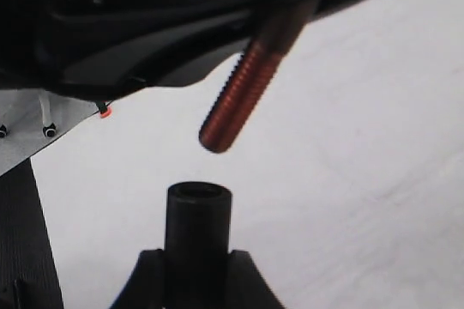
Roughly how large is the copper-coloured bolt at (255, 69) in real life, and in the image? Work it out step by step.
Actual span: about 3.7 cm
Edges: (207, 148), (296, 3)
Span in pixels = sqrt((296 - 207)^2 + (148 - 3)^2) = 170 px
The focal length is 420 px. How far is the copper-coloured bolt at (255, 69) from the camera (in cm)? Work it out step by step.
Depth = focal length * actual span / span in pixels = 420 * 3.7 / 170 = 9.1 cm
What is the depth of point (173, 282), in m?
0.106
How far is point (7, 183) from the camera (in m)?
0.616
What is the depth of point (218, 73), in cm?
55.8
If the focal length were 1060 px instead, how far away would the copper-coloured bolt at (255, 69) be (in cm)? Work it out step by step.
Depth = focal length * actual span / span in pixels = 1060 * 3.7 / 170 = 23.1 cm
